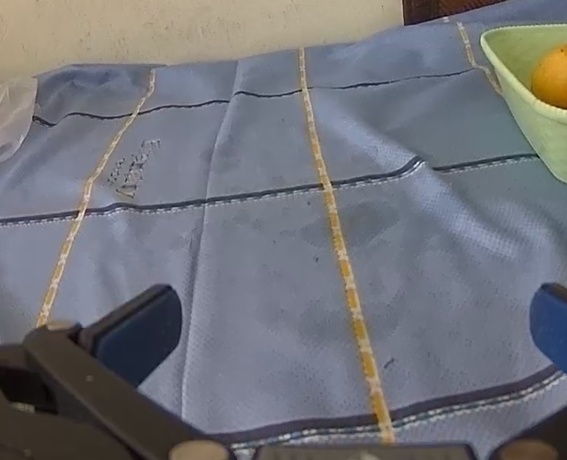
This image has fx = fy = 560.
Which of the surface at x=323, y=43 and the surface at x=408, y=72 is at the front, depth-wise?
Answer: The closer one is the surface at x=408, y=72.
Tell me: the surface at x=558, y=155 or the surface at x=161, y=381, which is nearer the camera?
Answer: Closer: the surface at x=161, y=381
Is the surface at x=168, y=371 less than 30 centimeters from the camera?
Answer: Yes.
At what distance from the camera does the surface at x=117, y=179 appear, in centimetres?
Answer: It's 37.1 centimeters away.
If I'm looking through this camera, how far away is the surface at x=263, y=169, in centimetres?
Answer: It's roughly 35.6 centimeters from the lens.
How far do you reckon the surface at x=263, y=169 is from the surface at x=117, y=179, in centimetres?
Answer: Looks like 10.3 centimeters.
